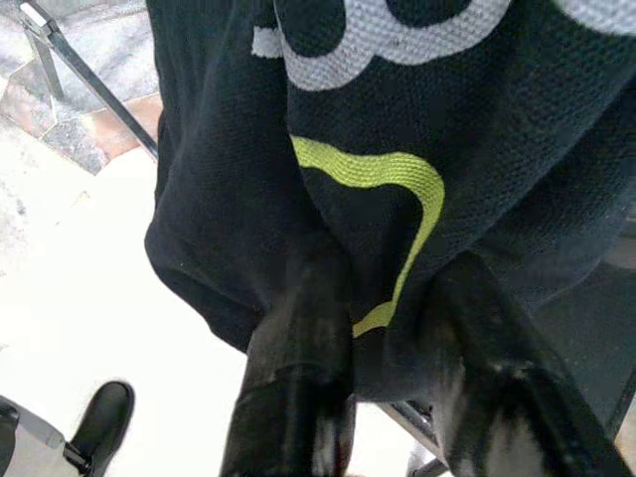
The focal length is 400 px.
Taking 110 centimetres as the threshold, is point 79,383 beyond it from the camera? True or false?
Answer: False.
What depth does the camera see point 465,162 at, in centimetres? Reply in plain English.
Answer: Point 465,162 lies at roughly 6.4 centimetres from the camera.
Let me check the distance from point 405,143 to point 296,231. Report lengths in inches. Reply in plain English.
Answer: The Euclidean distance from point 405,143 to point 296,231 measures 1.7 inches.
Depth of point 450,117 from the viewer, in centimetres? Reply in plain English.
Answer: Point 450,117 is at a depth of 6.2 centimetres.
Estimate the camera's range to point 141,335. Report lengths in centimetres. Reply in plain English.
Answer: Along the camera's viewing axis, point 141,335 is 70.9 centimetres out.
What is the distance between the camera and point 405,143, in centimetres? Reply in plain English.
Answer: Measured from the camera, point 405,143 is 6.5 centimetres away.
